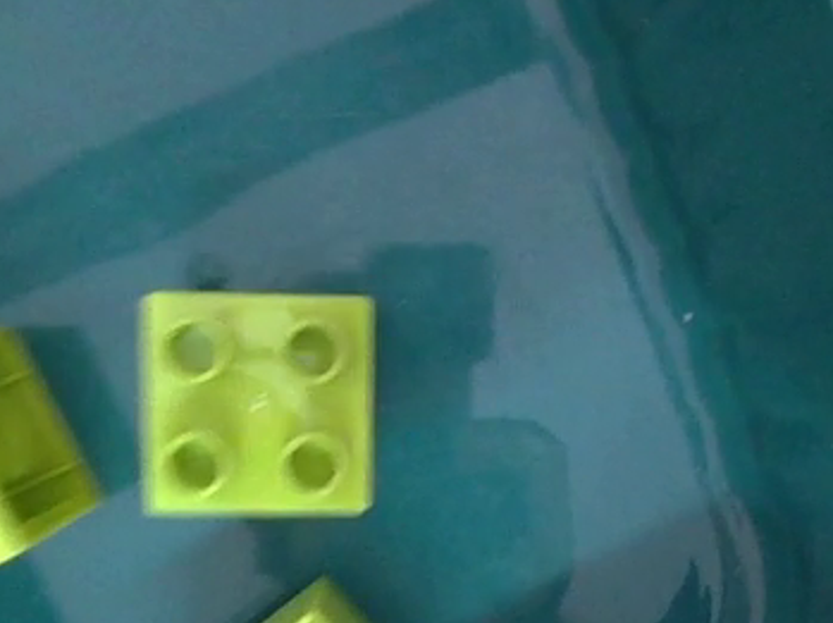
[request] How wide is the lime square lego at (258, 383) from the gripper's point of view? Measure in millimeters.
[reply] 32 mm
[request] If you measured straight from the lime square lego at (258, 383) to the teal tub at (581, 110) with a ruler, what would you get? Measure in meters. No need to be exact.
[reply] 0.07 m
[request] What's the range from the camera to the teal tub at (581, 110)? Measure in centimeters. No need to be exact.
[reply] 15 cm
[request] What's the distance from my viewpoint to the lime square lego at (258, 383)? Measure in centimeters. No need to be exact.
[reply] 13 cm
